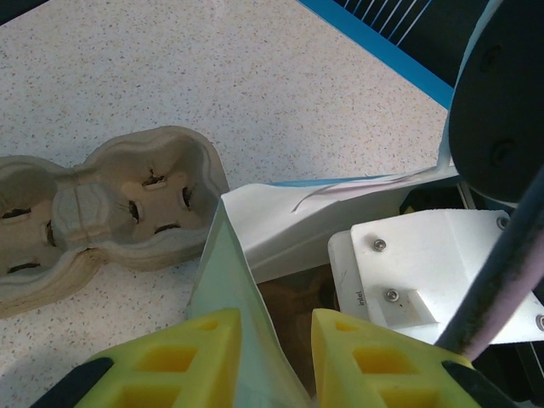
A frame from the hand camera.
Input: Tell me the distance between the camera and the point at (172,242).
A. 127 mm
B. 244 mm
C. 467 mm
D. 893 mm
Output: B.
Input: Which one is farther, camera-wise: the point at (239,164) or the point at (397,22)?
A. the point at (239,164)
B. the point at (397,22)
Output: B.
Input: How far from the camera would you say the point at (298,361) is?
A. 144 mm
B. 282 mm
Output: B.
